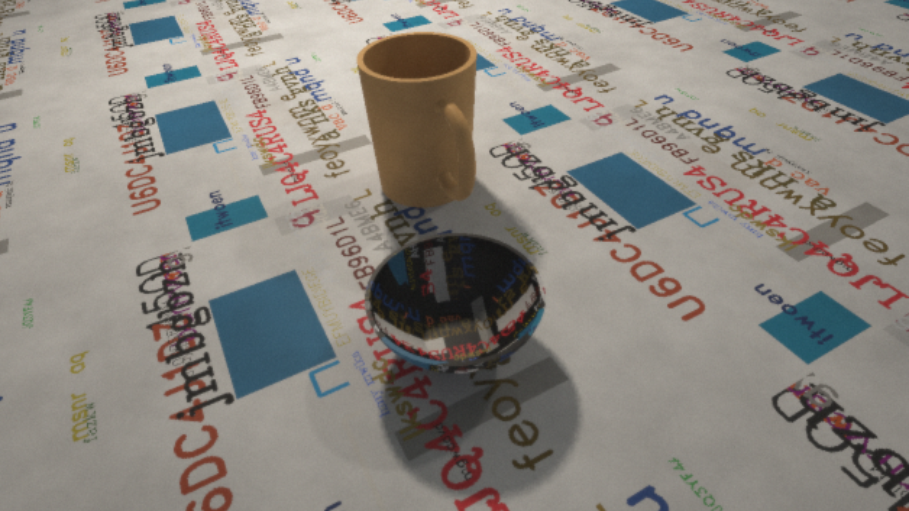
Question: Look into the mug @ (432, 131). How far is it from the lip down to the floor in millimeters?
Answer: 93mm

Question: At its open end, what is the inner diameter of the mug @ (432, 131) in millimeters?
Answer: 67mm

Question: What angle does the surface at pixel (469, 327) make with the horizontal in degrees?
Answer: 0°

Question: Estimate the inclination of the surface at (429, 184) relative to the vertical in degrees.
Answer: 4°

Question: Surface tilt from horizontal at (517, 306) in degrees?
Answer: 52°

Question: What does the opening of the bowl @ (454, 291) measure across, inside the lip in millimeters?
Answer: 83mm

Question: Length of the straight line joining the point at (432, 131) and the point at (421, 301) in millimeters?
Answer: 107mm

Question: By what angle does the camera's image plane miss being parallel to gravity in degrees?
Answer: 43°

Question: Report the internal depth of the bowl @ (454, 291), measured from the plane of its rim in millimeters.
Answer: 34mm

